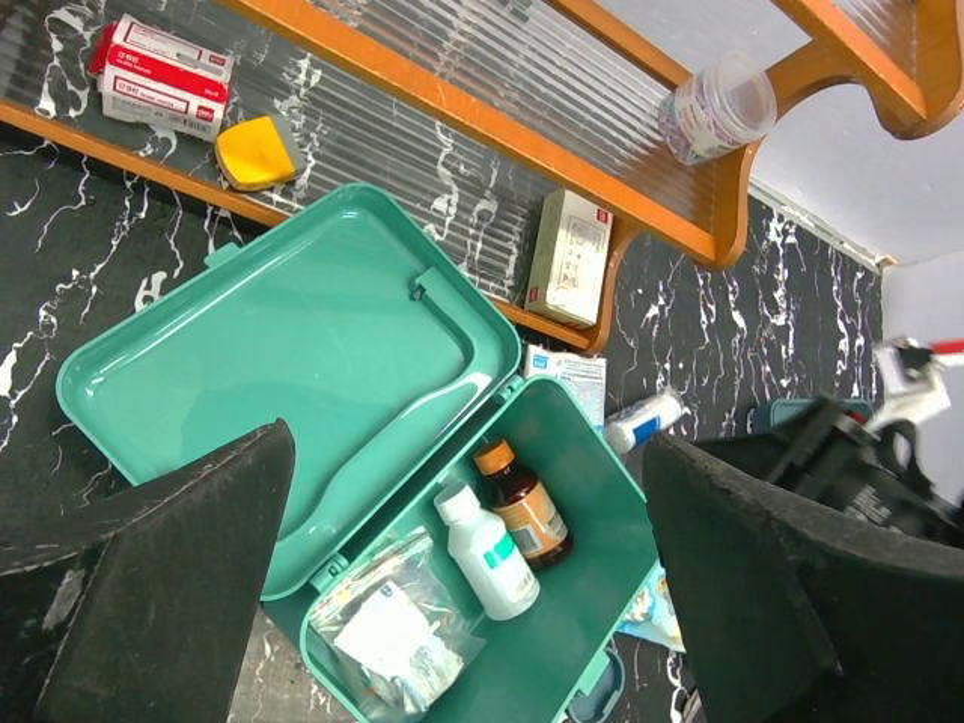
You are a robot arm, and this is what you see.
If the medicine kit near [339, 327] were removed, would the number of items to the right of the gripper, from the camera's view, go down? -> no
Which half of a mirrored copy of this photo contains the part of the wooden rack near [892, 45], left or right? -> left
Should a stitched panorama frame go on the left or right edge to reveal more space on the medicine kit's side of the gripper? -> left
